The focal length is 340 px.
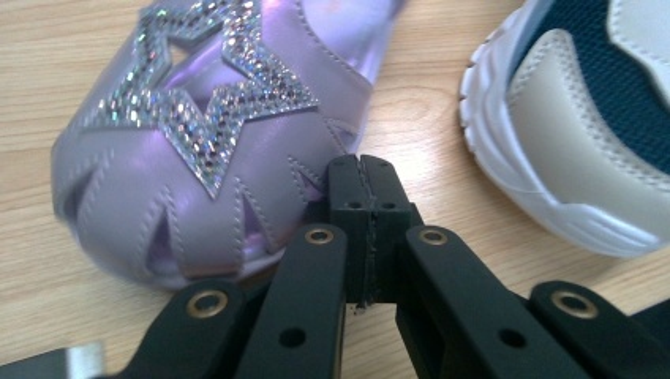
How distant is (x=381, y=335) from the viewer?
10.9cm

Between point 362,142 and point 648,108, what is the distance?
84mm

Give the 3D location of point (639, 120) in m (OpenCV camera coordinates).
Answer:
(0.082, -0.019, 0.092)

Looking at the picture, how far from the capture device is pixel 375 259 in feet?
0.271

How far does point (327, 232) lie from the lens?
0.077m

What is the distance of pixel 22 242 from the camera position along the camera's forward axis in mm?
102

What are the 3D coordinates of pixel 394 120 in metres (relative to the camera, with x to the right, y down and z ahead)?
(0.024, -0.028, 0.137)

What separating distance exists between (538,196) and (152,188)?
0.354ft

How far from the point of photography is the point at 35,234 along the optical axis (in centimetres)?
10.3

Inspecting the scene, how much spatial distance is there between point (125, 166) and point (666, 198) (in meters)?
0.137

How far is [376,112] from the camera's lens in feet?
0.449

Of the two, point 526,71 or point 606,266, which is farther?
point 606,266

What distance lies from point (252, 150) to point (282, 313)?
0.048 m

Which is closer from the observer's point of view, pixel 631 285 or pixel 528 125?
pixel 528 125

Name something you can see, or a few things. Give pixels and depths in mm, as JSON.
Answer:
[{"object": "purple sandal", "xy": [214, 135], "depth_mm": 86}]

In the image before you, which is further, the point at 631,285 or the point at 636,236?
the point at 631,285

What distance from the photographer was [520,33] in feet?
0.400

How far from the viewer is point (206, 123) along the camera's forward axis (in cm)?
8.5
